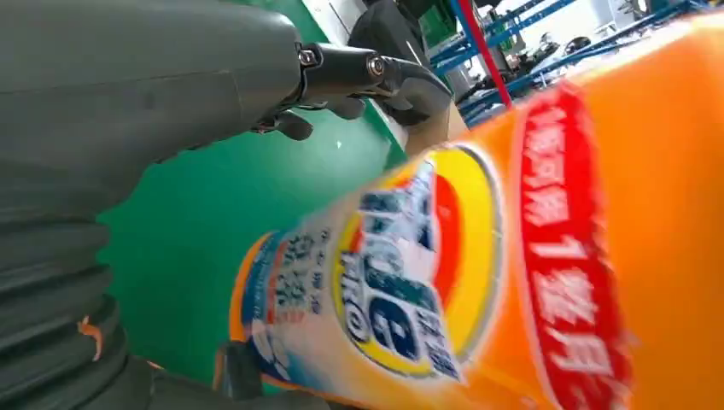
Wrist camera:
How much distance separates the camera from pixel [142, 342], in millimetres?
285 mm.
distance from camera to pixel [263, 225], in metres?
0.440 m.
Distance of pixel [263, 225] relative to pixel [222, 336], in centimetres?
13.8 cm.
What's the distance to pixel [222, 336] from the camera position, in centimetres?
34.4 cm.
